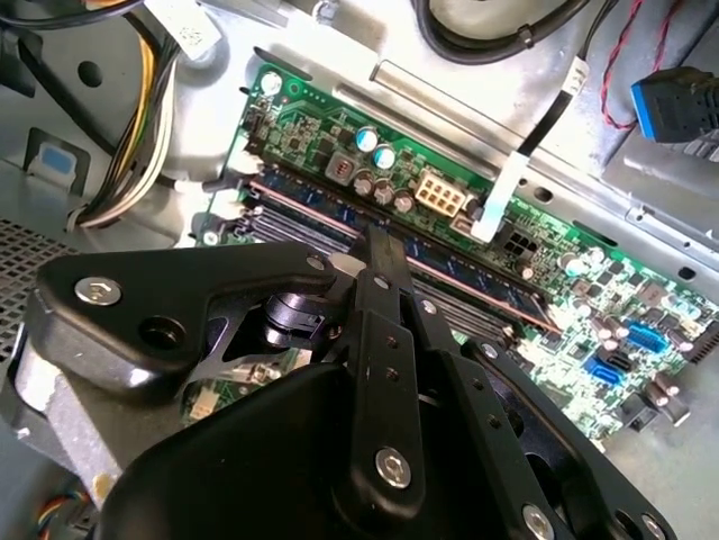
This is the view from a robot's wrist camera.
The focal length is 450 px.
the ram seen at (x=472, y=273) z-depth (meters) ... 0.188
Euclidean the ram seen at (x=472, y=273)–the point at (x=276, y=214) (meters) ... 0.087
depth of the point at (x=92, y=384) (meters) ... 0.065
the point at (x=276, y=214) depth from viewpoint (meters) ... 0.190
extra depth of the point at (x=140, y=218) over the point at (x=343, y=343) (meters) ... 0.112
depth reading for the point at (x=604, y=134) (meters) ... 0.191
